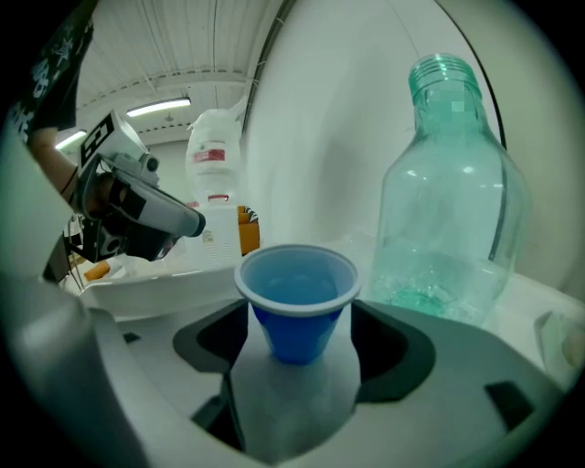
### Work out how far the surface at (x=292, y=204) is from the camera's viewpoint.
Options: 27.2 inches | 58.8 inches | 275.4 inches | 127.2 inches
27.2 inches

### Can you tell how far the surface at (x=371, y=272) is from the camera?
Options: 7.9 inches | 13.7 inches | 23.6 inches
7.9 inches

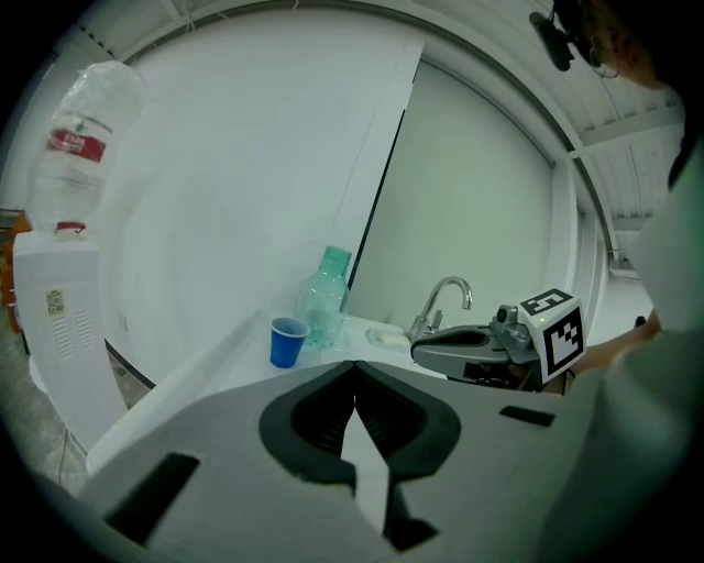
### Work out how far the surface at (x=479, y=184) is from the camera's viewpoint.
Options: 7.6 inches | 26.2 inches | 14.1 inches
26.2 inches

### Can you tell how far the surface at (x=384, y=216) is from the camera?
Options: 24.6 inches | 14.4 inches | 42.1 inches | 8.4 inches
24.6 inches

